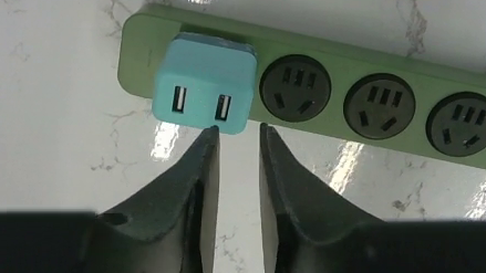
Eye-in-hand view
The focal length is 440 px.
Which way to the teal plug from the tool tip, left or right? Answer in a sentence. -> To center on the teal plug, the arm must translate left.
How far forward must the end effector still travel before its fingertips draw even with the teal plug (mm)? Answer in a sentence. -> For the fingertips to be even with the teal plug, the arm must advance 29 millimetres.
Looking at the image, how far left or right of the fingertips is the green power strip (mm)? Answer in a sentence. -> The left/right displacement of the green power strip relative to the tool tip is 93 millimetres right.
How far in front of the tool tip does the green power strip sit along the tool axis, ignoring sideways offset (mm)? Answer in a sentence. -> Only counting the approach direction, the green power strip is forward of the fingertip plane by 60 millimetres.
